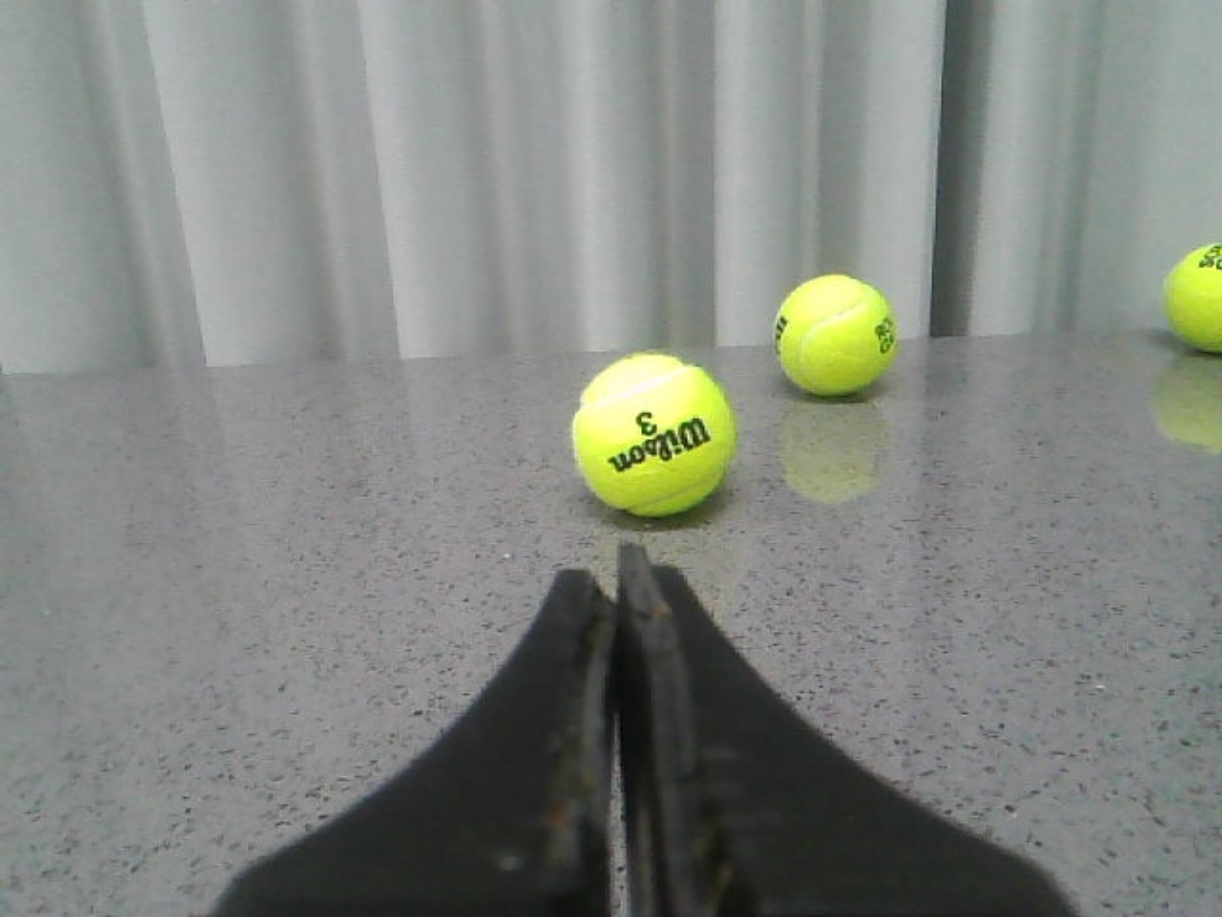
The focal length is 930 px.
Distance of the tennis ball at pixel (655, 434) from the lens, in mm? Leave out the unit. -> 364
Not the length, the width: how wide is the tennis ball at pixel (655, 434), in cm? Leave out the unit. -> 6.5
